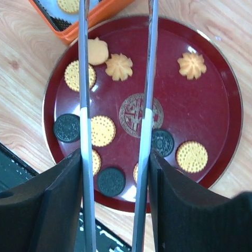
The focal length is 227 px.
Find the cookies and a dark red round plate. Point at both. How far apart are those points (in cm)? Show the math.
Cookies: pixel (102, 131), depth ~ 35.1 cm
Dark red round plate: pixel (215, 94), depth ~ 35.8 cm
Offset across the image ~ 18.8 cm
Depth offset = 35.8 - 35.1 = 0.7 cm
Straight-line distance = sqrt(offset across the image**2 + depth offset**2) = sqrt(18.8**2 + 0.7**2) = 18.8 cm
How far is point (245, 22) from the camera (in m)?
0.359
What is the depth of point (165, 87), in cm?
35.9
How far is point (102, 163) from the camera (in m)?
0.362
